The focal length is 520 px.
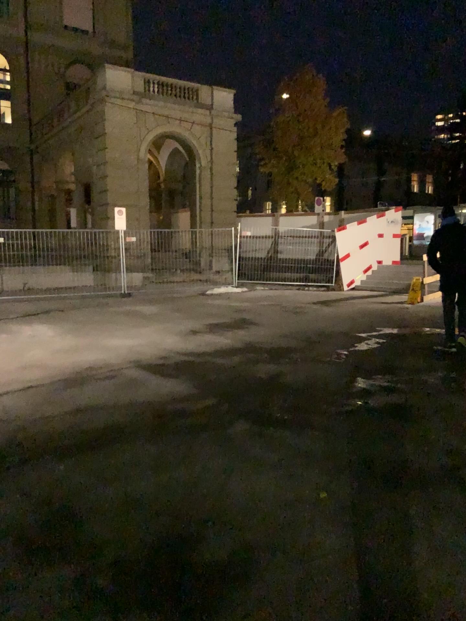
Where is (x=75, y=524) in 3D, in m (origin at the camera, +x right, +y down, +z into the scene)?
(-0.80, 1.13, 2.64)

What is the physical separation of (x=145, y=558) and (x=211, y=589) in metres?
0.37

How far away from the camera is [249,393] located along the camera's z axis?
15.8 ft

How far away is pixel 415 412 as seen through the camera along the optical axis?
4152 mm

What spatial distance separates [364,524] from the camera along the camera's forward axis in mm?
2584

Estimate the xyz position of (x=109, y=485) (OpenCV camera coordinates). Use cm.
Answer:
(-73, 108, 306)

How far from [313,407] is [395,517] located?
1.76 m

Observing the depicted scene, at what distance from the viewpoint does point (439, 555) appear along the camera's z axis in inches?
91.0

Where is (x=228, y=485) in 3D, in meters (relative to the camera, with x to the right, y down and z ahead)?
(-0.02, 1.06, 3.02)

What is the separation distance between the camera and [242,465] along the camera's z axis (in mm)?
3281

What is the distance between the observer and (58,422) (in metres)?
4.18

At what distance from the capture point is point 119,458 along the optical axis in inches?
136

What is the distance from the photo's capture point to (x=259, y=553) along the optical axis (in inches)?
93.3

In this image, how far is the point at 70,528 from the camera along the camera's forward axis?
2.59m

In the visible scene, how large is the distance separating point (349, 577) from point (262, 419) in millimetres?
1965
